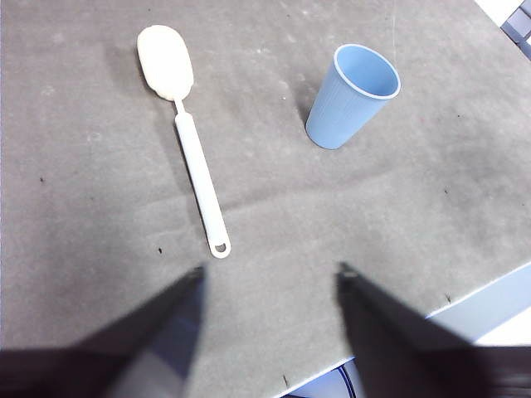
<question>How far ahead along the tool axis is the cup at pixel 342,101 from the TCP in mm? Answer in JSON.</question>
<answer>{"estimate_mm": 306}</answer>
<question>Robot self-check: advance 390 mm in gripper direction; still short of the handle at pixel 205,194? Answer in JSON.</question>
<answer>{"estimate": false}</answer>
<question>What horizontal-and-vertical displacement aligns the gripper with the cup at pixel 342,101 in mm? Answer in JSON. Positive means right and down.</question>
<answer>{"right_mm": 77, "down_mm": -28}</answer>
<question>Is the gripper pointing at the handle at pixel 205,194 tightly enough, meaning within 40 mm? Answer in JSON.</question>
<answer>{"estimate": false}</answer>
